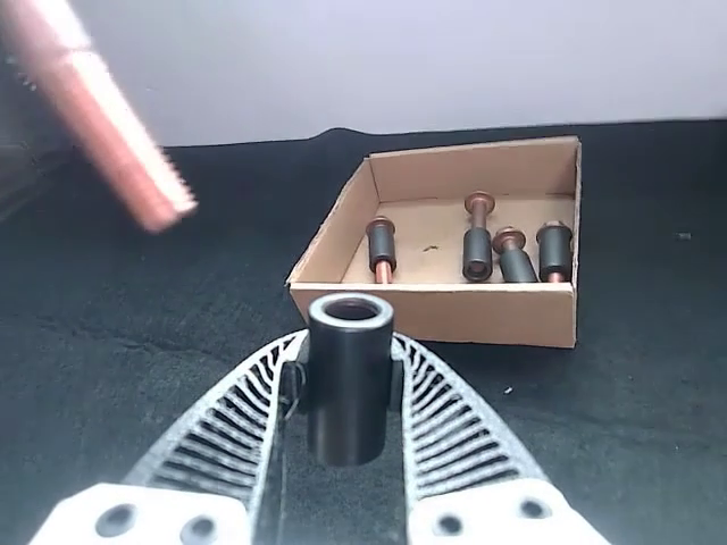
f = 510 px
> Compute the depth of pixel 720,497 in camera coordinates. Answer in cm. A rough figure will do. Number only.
20
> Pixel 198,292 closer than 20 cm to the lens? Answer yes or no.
No
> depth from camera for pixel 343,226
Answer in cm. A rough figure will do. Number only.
36
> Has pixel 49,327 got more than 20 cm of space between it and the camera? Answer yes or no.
Yes
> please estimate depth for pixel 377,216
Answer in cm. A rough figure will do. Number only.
37
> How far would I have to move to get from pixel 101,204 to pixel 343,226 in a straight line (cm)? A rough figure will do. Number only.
38
